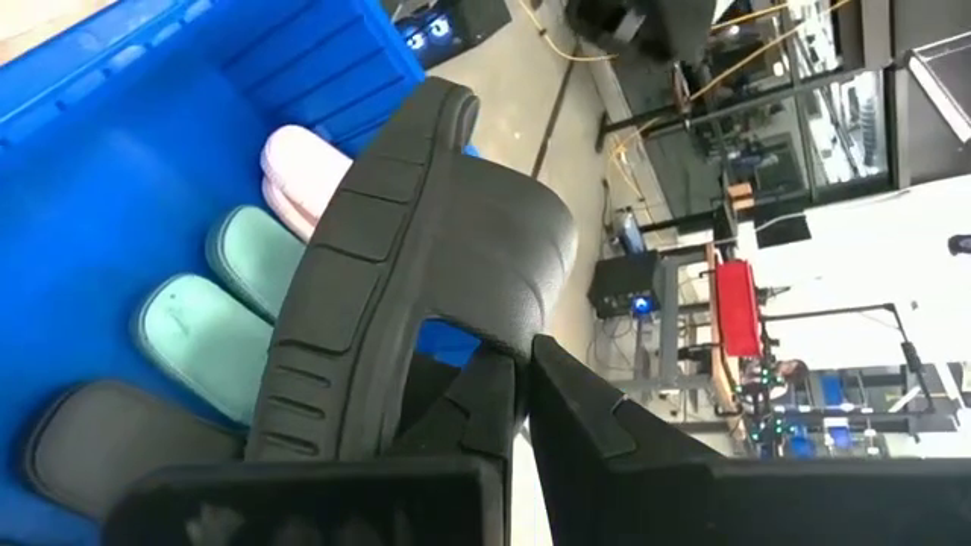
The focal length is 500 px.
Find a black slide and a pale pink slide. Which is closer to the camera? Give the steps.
Black slide: pixel (113, 434), depth ≈ 34.1 cm
Pale pink slide: pixel (305, 166), depth ≈ 50.3 cm
Compare the depths: 34.1 < 50.3
Closer: black slide
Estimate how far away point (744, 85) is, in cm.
434.6
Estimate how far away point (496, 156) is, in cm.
285.2
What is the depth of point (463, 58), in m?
2.754
